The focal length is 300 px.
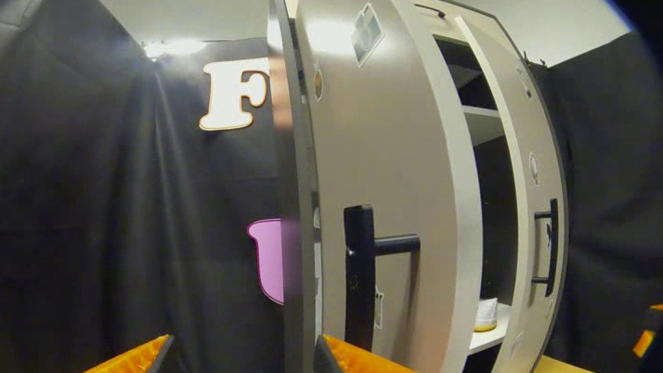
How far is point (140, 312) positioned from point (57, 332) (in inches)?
13.92

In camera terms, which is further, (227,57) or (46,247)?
(227,57)

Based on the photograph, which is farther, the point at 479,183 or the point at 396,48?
the point at 479,183

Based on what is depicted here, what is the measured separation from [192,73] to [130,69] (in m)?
0.236

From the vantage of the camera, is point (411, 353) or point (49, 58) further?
point (49, 58)

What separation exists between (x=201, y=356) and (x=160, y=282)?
33.3 cm

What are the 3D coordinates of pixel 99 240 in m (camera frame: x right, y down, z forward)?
(-0.490, 0.129, 0.484)

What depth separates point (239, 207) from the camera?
860 millimetres

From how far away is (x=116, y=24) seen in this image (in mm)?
554

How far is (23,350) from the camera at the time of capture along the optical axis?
177 millimetres

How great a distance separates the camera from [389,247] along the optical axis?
133mm

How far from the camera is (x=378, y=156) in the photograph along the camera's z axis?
18.7 centimetres

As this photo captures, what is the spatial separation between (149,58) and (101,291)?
894 mm

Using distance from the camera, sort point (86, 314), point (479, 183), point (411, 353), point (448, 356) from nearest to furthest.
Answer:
point (448, 356) < point (411, 353) < point (86, 314) < point (479, 183)

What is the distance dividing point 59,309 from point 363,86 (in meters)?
0.574

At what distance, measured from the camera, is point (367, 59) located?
0.181 meters

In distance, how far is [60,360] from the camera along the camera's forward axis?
0.826 feet

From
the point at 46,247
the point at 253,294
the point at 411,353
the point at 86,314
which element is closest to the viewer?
the point at 411,353

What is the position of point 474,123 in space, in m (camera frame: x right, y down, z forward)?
(0.300, -0.144, 0.544)

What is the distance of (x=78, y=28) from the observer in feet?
1.237

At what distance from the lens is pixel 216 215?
2.752 feet

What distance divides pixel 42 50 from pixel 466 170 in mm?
621

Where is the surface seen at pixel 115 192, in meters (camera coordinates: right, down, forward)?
(-0.518, 0.008, 0.582)
